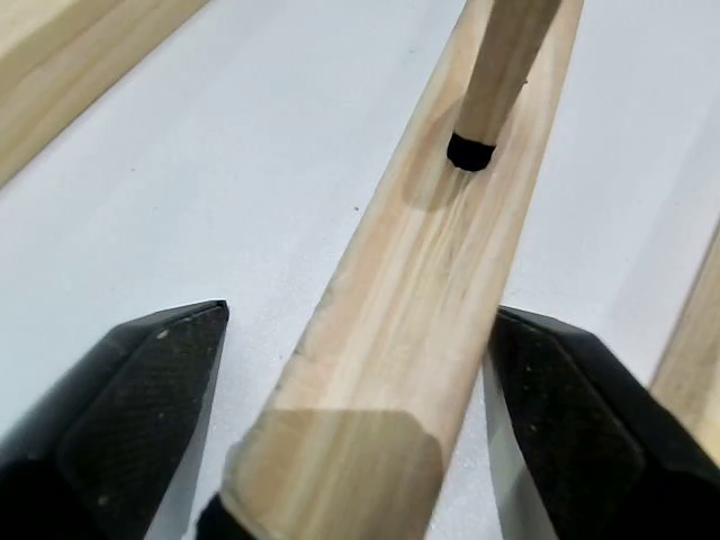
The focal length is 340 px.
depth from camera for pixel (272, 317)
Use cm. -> 9.7 centimeters
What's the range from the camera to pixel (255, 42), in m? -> 0.135 meters
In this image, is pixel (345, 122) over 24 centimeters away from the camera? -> No
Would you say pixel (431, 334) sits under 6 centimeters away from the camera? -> No
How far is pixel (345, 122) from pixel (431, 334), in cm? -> 8.5 centimeters
